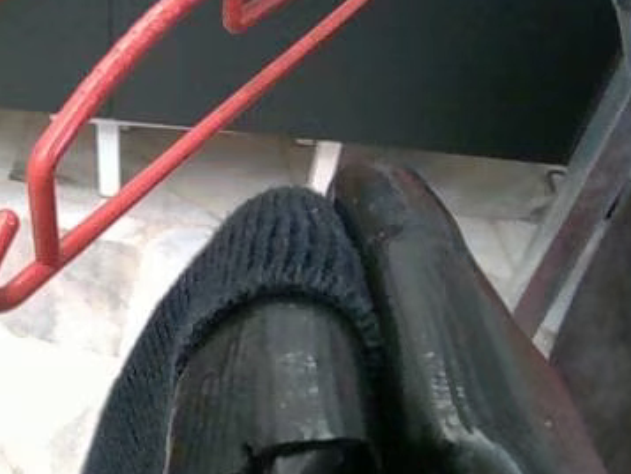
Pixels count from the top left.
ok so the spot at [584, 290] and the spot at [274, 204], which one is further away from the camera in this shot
the spot at [584, 290]

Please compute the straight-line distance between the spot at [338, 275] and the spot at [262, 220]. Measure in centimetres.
1.1 centimetres

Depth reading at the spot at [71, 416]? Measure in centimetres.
93.3 centimetres

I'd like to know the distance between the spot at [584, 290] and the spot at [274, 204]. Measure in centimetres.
94.1 centimetres

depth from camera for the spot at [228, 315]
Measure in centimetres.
6.6 centimetres

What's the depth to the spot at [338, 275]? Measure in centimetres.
6.8 centimetres

